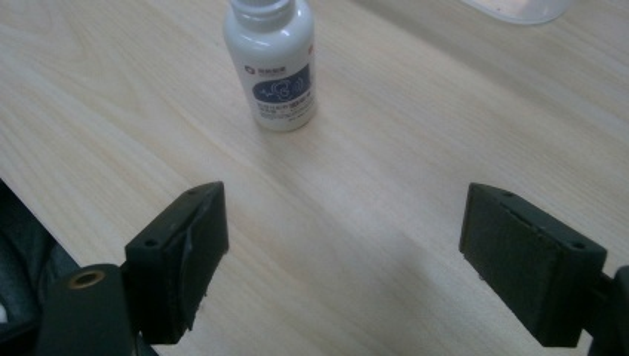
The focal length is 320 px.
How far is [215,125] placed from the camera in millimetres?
149

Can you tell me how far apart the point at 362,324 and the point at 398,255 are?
29 mm

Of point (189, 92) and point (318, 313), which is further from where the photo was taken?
point (189, 92)

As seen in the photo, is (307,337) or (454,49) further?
(454,49)

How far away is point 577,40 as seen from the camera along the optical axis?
0.161m

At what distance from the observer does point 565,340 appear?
66 mm

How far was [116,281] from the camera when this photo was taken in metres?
0.059

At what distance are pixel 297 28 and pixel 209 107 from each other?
6.9cm

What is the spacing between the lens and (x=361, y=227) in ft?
0.429

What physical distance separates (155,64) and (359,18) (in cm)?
10.8

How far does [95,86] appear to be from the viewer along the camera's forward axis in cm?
15.8

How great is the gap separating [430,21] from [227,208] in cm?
13.9

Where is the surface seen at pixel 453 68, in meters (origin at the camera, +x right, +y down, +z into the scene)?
(0.068, -0.053, 0.156)

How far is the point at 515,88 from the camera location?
152 millimetres

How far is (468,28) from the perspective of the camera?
165 mm

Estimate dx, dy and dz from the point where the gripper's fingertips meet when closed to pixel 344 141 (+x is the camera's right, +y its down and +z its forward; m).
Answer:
(0.005, -0.023, 0.032)

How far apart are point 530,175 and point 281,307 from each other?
117mm

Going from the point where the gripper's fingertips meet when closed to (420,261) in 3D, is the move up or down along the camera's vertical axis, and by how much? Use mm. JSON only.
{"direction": "down", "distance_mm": 26}

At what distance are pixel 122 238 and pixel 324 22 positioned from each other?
0.140 metres

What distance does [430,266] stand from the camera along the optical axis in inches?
4.92

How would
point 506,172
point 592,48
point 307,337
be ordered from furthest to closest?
point 592,48 → point 506,172 → point 307,337

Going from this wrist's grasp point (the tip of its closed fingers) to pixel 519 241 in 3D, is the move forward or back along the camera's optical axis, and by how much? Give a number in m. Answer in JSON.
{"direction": "back", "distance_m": 0.039}

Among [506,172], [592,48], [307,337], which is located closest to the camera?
[307,337]

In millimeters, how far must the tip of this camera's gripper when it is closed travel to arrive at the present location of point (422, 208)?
42

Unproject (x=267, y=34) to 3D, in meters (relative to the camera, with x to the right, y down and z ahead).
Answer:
(-0.014, -0.044, 0.099)

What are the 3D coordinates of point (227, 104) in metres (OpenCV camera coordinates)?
(-0.041, -0.035, 0.152)

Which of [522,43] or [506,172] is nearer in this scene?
[506,172]
